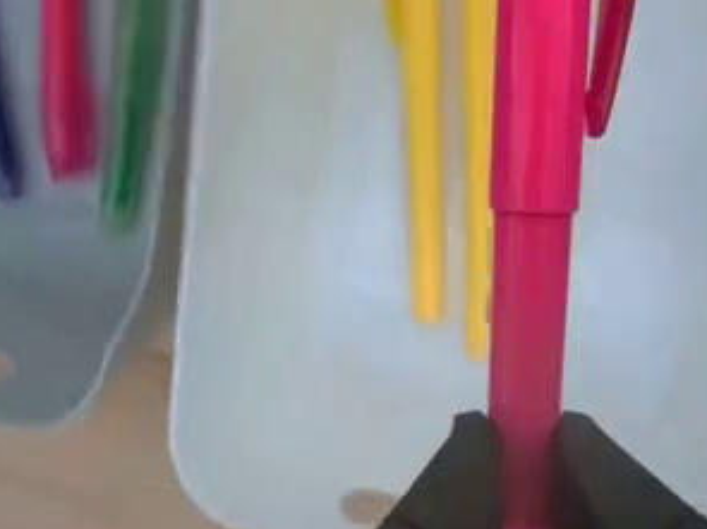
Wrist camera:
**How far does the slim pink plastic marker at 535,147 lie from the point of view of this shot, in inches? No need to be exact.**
4in.

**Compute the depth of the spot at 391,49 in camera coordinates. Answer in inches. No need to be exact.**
9in.

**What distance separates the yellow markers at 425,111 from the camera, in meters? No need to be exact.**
0.24m.

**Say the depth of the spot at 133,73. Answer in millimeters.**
261mm.

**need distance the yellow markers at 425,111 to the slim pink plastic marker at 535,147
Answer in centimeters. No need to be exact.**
15cm.

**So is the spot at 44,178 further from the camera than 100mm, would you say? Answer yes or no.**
Yes.

